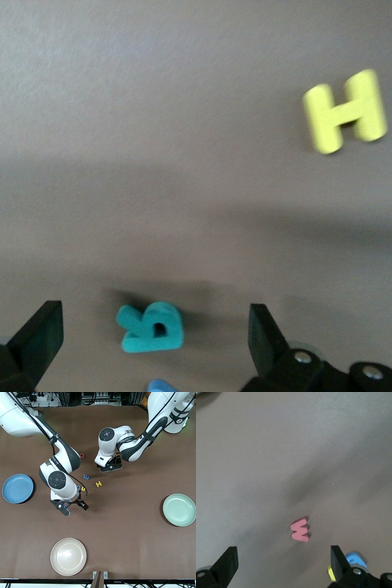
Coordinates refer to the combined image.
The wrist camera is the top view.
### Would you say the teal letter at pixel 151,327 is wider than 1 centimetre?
yes

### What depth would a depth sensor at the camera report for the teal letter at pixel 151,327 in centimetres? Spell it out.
seventeen centimetres

